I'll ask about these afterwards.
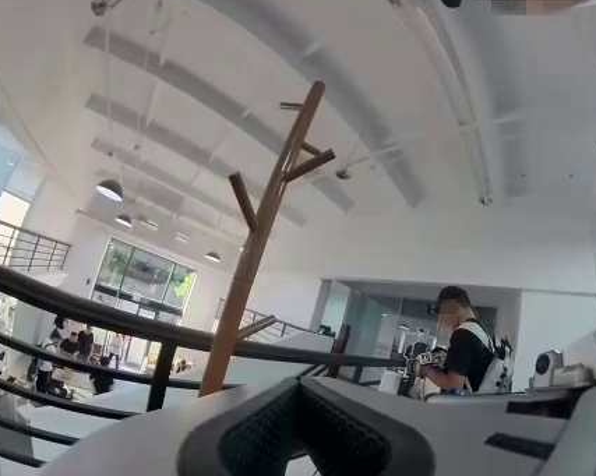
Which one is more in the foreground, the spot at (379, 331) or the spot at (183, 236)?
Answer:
the spot at (379, 331)
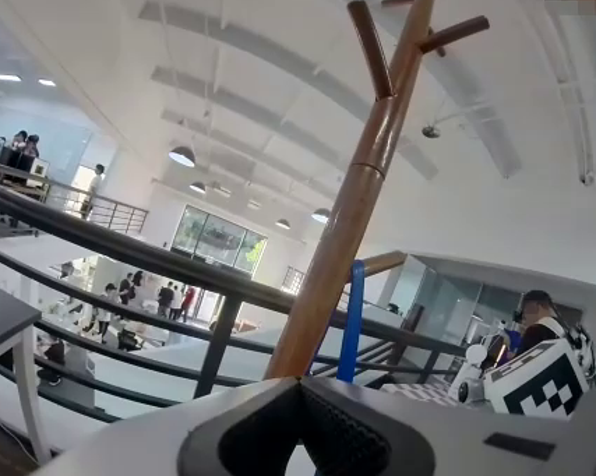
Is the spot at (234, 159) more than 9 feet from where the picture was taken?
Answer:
yes
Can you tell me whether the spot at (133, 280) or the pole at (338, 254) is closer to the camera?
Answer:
the pole at (338, 254)
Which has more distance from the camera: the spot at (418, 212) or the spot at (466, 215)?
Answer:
the spot at (418, 212)
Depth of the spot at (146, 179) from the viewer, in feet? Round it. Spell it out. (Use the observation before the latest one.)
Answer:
fifteen feet
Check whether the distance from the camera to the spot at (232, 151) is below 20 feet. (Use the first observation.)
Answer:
yes
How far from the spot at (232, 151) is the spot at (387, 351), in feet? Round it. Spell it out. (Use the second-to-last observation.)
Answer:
eighteen feet
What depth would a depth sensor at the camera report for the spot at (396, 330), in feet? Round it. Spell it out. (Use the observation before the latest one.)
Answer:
fifteen feet
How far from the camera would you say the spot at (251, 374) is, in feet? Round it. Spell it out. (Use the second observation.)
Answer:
seven feet
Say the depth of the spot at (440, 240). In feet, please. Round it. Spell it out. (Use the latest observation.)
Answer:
eleven feet
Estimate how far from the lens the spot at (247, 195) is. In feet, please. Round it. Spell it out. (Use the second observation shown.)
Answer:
twenty-two feet
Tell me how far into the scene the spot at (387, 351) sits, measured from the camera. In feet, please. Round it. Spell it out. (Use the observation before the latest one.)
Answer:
fifteen feet
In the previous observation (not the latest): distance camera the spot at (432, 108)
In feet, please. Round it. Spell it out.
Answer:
seven feet
